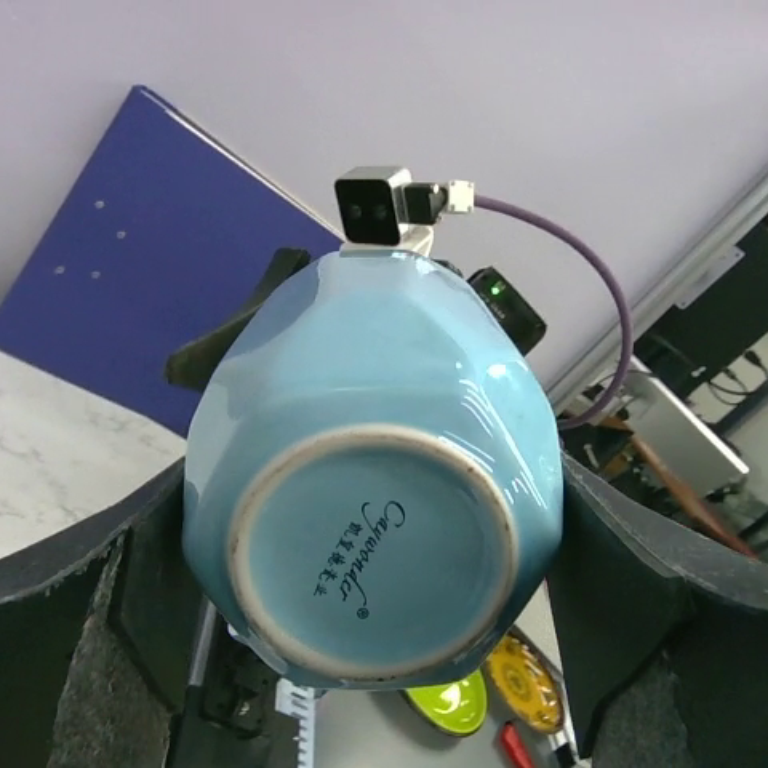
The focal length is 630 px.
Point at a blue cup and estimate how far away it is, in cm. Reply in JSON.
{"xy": [372, 532], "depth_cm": 10.1}
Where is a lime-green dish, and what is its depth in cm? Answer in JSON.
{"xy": [458, 704], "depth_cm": 72.5}
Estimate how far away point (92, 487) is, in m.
0.625
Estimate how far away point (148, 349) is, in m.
0.721
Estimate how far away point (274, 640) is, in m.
0.105
